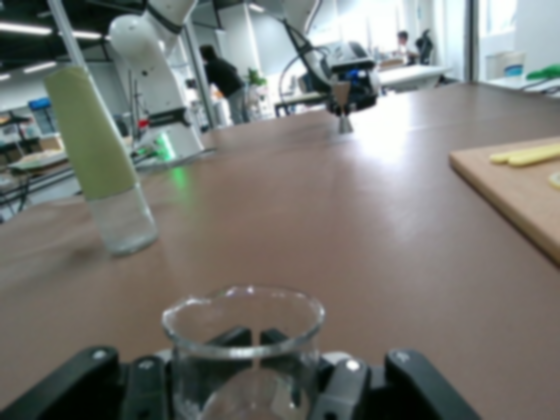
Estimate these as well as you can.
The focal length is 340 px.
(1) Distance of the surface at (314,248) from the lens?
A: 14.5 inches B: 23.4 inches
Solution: A
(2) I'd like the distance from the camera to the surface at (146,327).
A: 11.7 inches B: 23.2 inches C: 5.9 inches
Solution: A
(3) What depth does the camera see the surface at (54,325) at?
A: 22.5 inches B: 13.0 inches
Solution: B
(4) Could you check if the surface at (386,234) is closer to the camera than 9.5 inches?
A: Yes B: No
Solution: B
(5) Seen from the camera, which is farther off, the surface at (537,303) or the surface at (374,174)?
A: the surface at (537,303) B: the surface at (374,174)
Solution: B
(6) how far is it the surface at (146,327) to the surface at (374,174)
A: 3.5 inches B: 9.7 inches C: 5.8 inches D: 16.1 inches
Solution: D
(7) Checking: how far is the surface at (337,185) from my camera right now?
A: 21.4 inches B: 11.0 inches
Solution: A
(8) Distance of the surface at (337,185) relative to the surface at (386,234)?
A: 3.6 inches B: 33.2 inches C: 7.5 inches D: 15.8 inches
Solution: C
